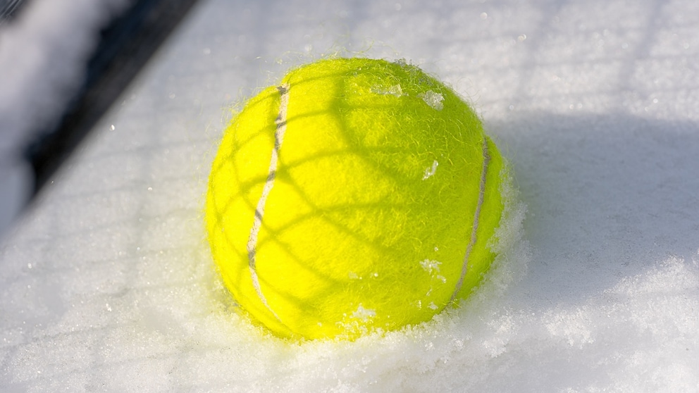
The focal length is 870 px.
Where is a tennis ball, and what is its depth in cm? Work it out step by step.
Position in the image: (351, 200)
Opposite edges: (216, 261), (489, 139)
Size in the image = sqrt((489 - 216)^2 + (261 - 139)^2) = 299 px
Actual size: about 6.6 cm
Distance from the camera = focal length * actual size / size in the image = 870 * 6.6 / 299 = 19.2 cm
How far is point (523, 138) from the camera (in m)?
0.251
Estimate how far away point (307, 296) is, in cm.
19.3
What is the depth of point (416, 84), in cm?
20.1
